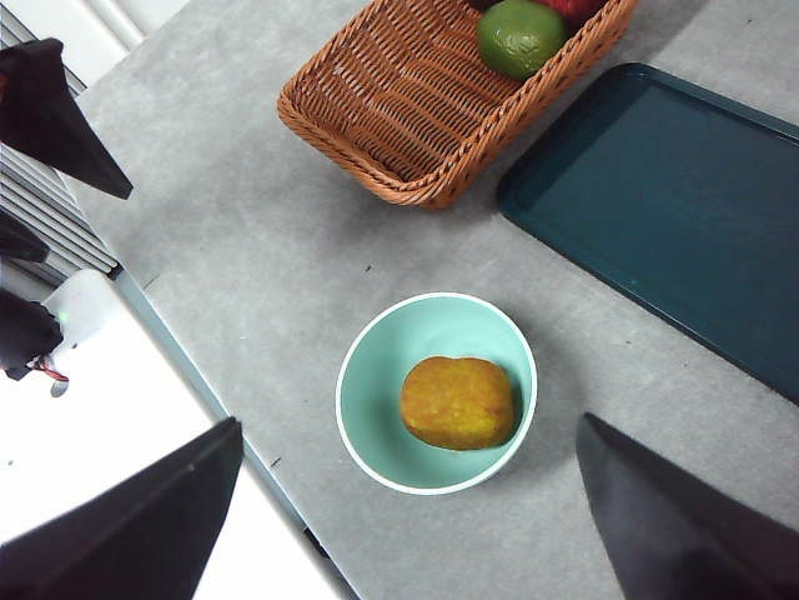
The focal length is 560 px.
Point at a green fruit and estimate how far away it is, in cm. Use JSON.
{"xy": [521, 34], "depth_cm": 41.7}
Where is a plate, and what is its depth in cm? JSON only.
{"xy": [662, 199], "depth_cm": 38.7}
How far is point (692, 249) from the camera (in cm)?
36.4
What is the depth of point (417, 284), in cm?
42.3
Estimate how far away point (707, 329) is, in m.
0.339
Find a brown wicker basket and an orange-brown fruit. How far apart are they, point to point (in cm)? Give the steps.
Brown wicker basket: pixel (400, 99), depth ~ 50.2 cm
Orange-brown fruit: pixel (458, 401), depth ~ 32.5 cm
Gap across the image ~ 24.0 cm
Depth gap = 50.2 - 32.5 = 17.7 cm
Total distance = sqrt(gap across the image**2 + depth gap**2) = sqrt(24.0**2 + 17.7**2) = 29.8 cm
